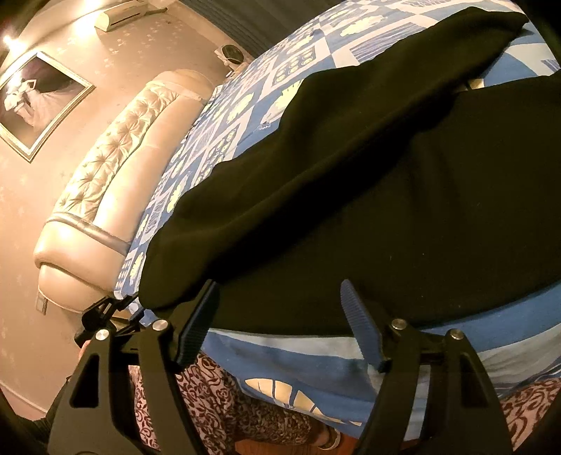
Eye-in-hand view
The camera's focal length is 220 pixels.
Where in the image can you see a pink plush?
Not visible.
